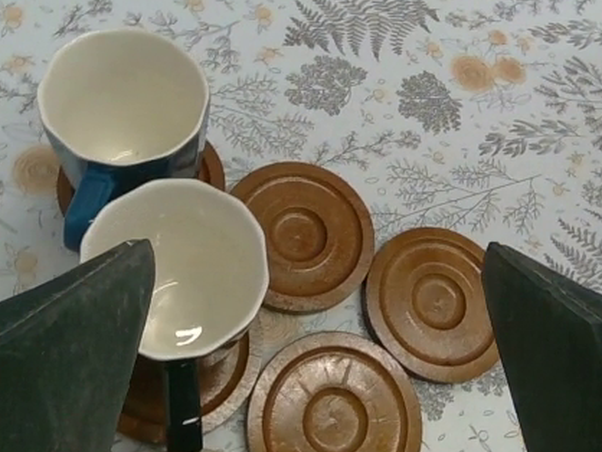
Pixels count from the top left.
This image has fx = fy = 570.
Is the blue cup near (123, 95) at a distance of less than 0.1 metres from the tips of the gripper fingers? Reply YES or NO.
NO
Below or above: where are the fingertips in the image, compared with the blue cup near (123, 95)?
below
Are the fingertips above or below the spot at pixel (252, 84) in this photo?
below
